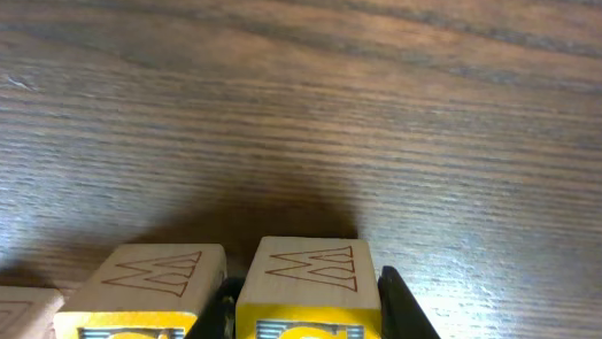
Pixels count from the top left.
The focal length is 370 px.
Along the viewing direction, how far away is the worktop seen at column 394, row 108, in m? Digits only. 0.099
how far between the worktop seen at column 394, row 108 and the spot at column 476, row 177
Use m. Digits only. 0.031
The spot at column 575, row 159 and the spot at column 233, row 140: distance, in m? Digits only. 0.095
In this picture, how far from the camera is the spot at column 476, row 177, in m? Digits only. 0.105
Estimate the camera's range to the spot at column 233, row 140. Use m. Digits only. 0.101
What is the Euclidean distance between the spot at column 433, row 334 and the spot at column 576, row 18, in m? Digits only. 0.087
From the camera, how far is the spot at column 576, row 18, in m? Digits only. 0.094
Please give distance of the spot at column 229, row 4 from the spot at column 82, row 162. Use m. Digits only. 0.058
